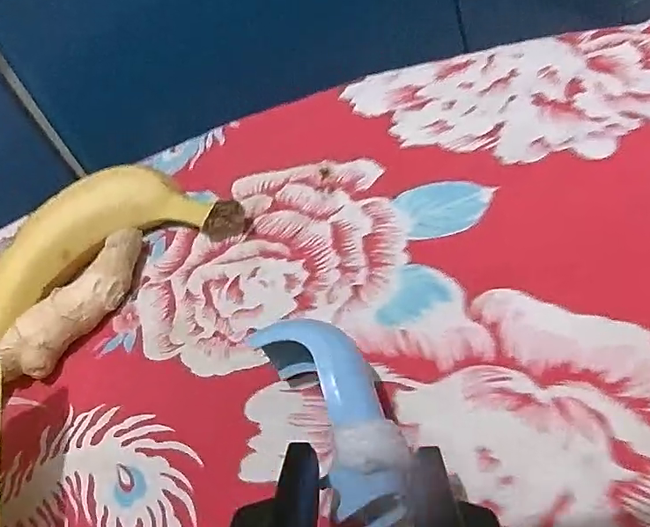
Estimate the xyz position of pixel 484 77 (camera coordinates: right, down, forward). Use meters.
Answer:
(0.079, -0.096, 0.256)

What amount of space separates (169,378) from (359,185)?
0.364 ft

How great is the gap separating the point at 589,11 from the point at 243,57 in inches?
22.72

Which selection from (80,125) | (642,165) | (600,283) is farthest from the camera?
(80,125)

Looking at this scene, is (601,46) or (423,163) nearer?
(423,163)

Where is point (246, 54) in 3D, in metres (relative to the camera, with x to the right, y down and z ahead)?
(-0.080, -0.209, 0.506)

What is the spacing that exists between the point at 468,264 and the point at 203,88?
40.0cm

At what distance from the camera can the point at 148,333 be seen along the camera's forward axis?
0.215 meters

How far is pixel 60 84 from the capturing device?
42.1cm

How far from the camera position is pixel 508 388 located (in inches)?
5.83

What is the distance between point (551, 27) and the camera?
700 millimetres

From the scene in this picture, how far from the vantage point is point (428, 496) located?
0.301 feet

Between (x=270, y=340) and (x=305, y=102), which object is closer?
(x=270, y=340)

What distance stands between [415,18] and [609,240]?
0.499 m

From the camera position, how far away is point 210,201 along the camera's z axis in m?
0.256

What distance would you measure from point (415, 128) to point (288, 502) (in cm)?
19.3

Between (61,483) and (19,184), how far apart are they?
358 mm

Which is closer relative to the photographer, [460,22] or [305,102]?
[305,102]

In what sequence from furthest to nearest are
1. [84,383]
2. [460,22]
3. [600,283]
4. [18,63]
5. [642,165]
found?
[460,22] > [18,63] > [84,383] > [642,165] > [600,283]

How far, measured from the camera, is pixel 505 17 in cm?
64.8

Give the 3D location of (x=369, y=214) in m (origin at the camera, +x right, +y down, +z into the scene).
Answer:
(0.018, -0.020, 0.216)

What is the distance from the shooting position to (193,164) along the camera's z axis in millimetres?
290

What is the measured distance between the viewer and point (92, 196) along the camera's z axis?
24.9cm
